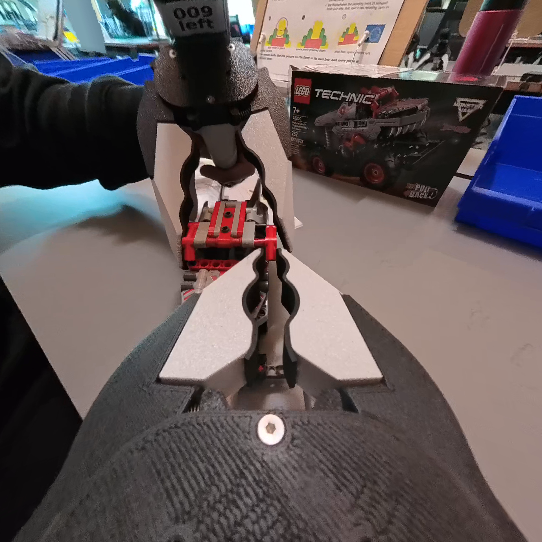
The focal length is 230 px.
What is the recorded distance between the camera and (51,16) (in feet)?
3.091

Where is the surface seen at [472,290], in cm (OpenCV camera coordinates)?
(20.6, 2.0, 23.3)

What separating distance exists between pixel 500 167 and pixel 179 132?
1.872ft

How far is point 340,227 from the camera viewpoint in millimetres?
307

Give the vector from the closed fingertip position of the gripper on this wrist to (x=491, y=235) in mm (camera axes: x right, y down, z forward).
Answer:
(284, -32, 141)

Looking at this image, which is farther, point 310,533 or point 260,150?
point 260,150

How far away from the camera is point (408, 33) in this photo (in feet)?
1.154

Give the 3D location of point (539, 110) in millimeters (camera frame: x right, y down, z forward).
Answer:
(449, -268, 380)

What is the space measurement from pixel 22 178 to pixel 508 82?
178.4 centimetres

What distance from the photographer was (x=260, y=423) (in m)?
0.051

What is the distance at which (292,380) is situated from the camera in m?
0.078

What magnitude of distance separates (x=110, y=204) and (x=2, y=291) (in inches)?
6.59

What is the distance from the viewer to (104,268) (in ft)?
0.838

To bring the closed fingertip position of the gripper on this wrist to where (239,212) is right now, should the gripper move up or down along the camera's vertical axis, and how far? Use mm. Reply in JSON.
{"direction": "up", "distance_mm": 28}

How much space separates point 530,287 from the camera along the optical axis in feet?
0.770

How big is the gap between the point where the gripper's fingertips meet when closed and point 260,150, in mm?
72

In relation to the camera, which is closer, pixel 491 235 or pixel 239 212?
pixel 239 212

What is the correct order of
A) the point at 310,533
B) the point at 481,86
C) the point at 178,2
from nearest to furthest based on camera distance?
the point at 310,533 < the point at 178,2 < the point at 481,86

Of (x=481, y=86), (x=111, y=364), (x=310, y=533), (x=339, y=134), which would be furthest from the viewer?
(x=339, y=134)

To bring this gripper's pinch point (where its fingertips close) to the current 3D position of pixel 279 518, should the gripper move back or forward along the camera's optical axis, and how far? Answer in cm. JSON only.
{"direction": "back", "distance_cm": 11.4}

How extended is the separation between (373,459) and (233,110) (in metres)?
0.199

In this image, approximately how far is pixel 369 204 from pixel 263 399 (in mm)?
308

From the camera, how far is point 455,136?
0.280m

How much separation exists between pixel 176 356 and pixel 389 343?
6.7 centimetres

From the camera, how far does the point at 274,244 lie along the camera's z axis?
0.490 ft

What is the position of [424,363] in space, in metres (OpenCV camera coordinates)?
(0.123, 0.074, 0.183)
